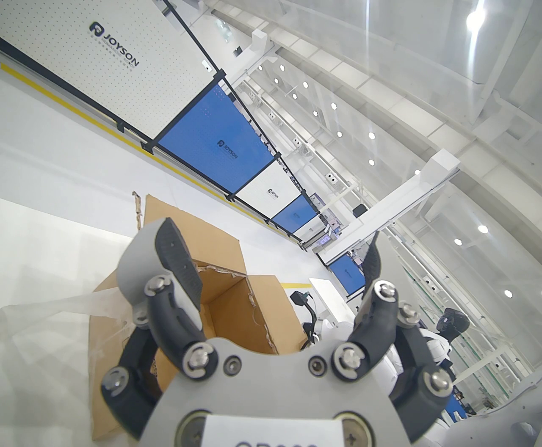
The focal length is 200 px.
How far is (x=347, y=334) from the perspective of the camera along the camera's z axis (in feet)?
1.737

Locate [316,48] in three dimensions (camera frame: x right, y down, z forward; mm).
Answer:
(1360, -6028, 6704)

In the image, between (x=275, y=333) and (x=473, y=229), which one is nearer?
(x=275, y=333)

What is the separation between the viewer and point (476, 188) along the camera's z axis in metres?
5.251

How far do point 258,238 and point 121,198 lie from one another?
2.297 m

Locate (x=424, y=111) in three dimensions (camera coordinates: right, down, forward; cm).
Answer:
(418.4, -316.8, 546.6)

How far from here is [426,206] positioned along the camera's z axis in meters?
6.890

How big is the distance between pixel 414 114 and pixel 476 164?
7.004 feet

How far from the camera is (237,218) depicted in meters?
3.325

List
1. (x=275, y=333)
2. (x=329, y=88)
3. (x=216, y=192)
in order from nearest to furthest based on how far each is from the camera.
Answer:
1. (x=275, y=333)
2. (x=216, y=192)
3. (x=329, y=88)

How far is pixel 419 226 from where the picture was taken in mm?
7245

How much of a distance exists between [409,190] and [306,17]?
20.678 feet

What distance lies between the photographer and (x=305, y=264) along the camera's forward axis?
5.177 meters

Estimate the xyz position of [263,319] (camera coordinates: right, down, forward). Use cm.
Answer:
(-3.2, 24.2, 50.4)

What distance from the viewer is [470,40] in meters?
3.488

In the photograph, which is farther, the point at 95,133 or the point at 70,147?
the point at 95,133

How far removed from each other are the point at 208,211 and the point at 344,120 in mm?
6736

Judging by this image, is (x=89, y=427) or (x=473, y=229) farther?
(x=473, y=229)

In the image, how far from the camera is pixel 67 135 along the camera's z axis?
1.343m

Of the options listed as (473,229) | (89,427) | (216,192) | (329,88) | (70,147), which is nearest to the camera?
(89,427)

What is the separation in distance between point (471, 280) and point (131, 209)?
920.6 centimetres

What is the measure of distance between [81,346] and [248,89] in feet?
28.637

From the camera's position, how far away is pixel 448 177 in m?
5.308
